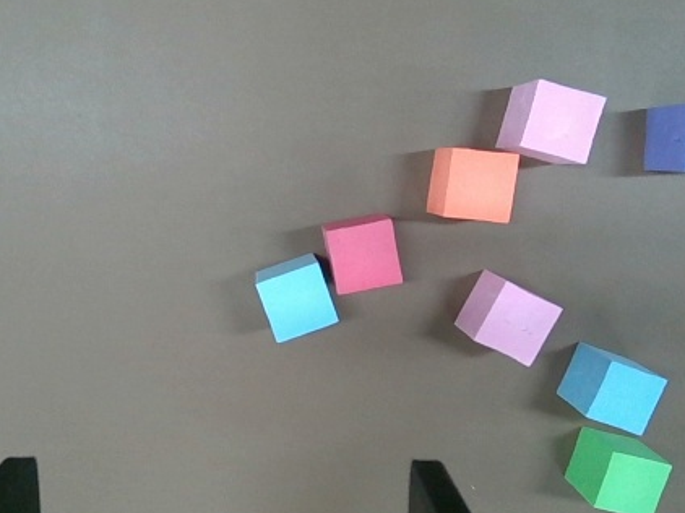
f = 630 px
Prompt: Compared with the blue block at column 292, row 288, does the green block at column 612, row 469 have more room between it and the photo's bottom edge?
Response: no

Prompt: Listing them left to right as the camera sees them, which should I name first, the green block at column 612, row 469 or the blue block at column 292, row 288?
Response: the blue block

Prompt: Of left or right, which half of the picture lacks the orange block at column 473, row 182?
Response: left

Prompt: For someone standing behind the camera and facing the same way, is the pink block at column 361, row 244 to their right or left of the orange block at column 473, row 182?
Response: left

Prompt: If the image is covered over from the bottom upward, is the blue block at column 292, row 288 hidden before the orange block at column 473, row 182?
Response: yes

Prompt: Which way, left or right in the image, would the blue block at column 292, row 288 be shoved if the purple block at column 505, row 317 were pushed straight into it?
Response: left

